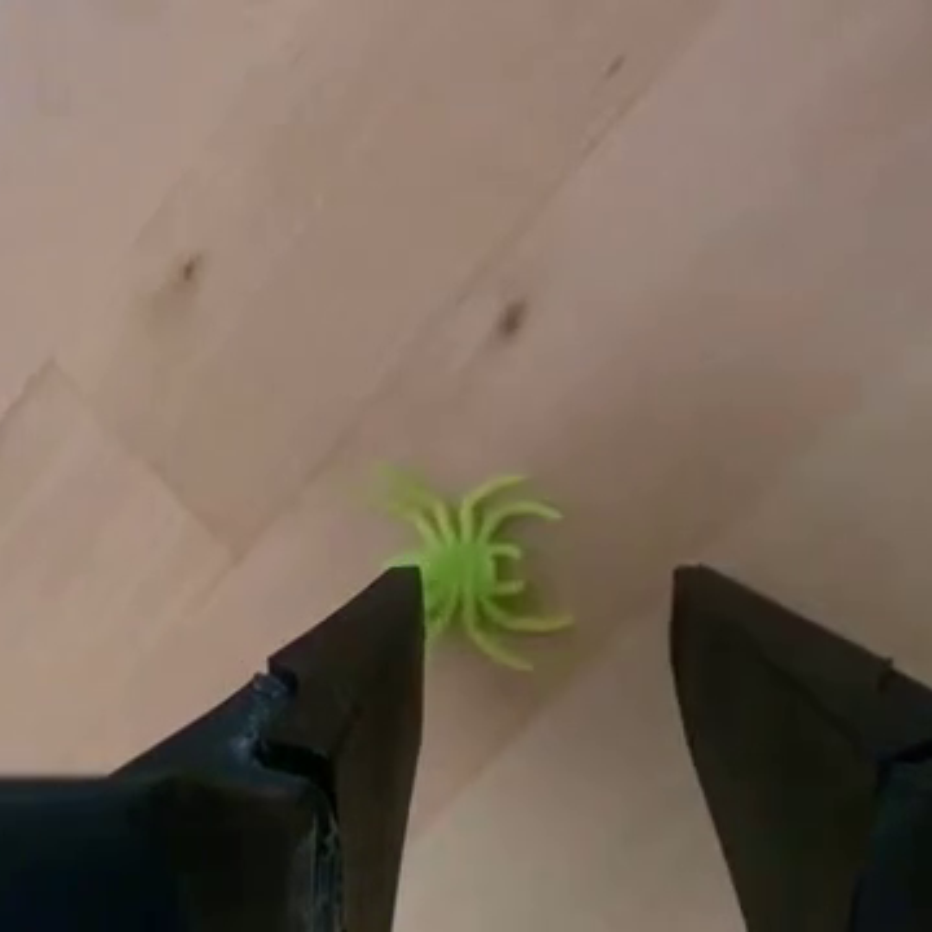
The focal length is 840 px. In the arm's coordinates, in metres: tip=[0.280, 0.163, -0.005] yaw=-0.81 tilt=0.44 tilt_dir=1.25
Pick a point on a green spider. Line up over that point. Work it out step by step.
Green spider: pixel (464, 586)
Spot straight below the gripper: (539, 617)
Error right in the image ≈ -0.011 m
Error up in the image ≈ 0.003 m
Image right, in the arm's axes = (cos(yaw), sin(yaw)) = (cos(-0.81), sin(-0.81)) = (0.689, -0.724)
Image up, in the arm's axes = (-sin(yaw), cos(yaw)) = (0.724, 0.689)
Move = error right · image right + error up · image up = -0.011 · (0.689, -0.724) + 0.003 · (0.724, 0.689) = (-0.005, 0.010) m
Goal = tip + move = (0.280, 0.163) + (-0.005, 0.010) = (0.275, 0.173) m
Length of the move = √((-0.005)² + 0.010²) = 0.011 m
Lined up to begin with (within 0.02 m)? 0.011 < 0.02, so yes
